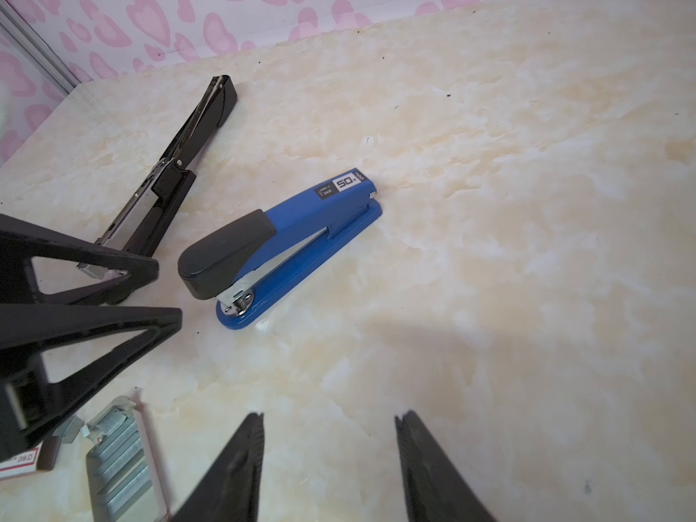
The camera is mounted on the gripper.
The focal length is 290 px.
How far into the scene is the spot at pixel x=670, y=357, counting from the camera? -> Depth: 16.1 cm.
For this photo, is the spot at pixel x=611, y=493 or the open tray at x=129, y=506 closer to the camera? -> Pretty sure it's the spot at pixel x=611, y=493.
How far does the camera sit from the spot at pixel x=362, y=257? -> It's about 22.7 cm away.
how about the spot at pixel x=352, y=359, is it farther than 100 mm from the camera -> yes
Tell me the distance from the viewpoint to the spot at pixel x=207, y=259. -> The depth is 17.3 cm.
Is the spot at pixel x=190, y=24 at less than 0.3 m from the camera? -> no
